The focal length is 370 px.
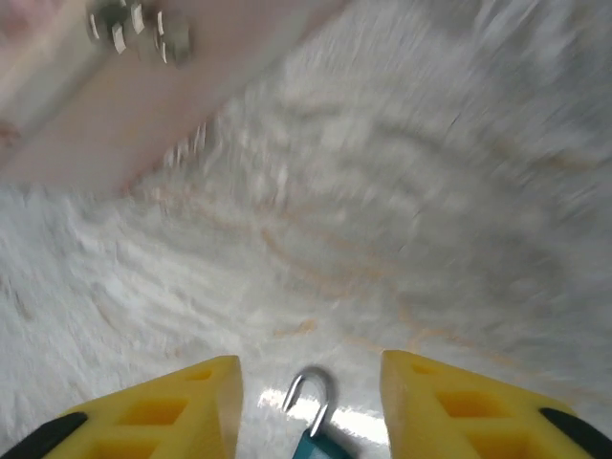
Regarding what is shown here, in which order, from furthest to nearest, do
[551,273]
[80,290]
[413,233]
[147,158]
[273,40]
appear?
[80,290] > [147,158] > [273,40] > [413,233] > [551,273]

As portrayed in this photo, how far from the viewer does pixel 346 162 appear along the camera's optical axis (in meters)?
0.165

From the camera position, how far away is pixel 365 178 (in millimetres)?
160

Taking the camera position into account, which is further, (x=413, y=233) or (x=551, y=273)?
(x=413, y=233)

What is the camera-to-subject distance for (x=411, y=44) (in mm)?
154

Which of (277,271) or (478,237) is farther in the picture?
(277,271)

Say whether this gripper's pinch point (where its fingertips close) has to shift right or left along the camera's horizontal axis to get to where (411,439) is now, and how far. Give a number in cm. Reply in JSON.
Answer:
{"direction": "right", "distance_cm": 1.9}

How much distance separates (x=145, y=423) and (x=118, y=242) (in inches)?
7.25

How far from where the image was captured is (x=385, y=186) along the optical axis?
0.512ft

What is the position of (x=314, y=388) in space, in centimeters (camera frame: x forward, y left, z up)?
(16.6, -0.3, -7.1)

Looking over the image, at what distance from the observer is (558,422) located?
0.059 meters

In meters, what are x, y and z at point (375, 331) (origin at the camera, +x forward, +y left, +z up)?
(0.155, -0.028, -0.042)

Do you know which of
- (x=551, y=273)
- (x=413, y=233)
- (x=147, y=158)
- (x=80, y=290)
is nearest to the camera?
(x=551, y=273)

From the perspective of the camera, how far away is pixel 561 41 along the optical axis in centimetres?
12.9

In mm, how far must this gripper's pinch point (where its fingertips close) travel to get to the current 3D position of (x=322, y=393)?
80

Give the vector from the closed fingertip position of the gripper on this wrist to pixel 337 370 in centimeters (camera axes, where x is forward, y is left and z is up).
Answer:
(6.8, -1.2, -2.6)

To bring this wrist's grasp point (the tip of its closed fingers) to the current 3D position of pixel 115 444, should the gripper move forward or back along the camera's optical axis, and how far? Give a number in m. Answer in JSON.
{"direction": "back", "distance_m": 0.034}

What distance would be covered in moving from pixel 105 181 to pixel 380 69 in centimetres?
16.4

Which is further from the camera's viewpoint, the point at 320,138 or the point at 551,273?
the point at 320,138

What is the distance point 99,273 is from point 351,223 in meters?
0.174

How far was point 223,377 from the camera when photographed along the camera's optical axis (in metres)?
0.078

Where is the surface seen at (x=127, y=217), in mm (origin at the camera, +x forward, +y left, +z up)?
(229, 111, 8)

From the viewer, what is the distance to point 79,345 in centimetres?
24.5

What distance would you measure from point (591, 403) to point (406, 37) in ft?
0.492

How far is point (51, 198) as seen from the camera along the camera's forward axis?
0.270m

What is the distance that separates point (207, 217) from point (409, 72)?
0.397ft

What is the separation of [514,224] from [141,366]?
20.8 cm
